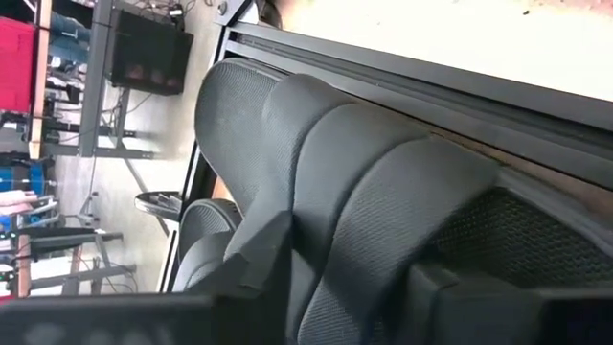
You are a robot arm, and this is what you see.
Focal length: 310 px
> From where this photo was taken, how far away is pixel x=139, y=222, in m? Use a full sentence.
The distance between the lens and pixel x=139, y=222 is 2.974 m.
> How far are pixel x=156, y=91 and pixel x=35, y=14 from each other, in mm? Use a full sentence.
The segment joining pixel x=156, y=91 and pixel x=35, y=14 has a length of 809 mm.
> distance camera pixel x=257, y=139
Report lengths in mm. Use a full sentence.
In camera coordinates, pixel x=257, y=139 has a depth of 156 mm.
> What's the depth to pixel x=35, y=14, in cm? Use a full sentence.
Pixel x=35, y=14 has a depth from the camera of 198.0 cm.
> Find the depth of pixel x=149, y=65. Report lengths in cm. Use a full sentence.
The distance between the lens and pixel x=149, y=65 is 219.2 cm.
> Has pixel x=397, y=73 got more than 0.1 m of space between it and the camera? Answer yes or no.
yes
